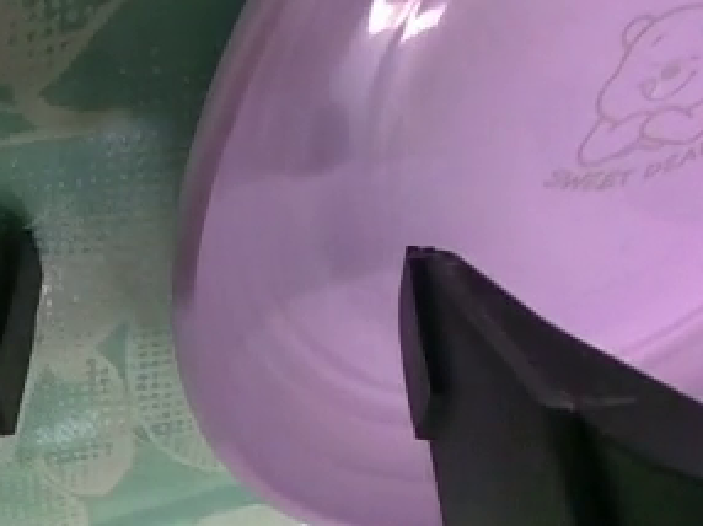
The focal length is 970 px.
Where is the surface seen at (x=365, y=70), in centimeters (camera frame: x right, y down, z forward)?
(0.2, -2.9, 14.5)

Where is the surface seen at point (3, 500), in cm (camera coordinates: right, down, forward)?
(-6.6, 4.5, 18.3)

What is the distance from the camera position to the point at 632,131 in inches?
7.38

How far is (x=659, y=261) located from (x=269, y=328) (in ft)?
0.32

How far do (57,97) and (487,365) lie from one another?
0.07 metres

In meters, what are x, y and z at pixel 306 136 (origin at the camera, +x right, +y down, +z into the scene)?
(-0.007, -0.019, 0.147)

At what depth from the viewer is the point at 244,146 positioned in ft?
0.45

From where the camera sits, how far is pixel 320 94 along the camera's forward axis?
0.14 meters

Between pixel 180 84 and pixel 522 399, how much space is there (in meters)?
0.07

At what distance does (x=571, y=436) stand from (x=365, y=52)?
0.08 meters

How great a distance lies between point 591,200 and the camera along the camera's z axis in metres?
0.20

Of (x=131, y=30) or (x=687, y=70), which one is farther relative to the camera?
(x=687, y=70)

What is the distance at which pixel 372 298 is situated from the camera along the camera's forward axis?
7.28 inches

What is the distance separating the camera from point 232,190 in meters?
0.14

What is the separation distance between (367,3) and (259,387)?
0.07m

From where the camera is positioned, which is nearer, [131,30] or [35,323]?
[131,30]

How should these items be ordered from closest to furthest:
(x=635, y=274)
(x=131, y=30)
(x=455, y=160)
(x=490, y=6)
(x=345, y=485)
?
(x=131, y=30) → (x=490, y=6) → (x=455, y=160) → (x=345, y=485) → (x=635, y=274)

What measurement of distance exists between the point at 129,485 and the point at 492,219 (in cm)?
9.0

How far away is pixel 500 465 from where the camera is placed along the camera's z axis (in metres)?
0.10

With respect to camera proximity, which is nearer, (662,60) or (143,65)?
(143,65)

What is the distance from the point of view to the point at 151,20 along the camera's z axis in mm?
125

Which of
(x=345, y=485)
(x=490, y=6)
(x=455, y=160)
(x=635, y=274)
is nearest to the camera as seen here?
(x=490, y=6)

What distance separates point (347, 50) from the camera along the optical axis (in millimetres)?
140
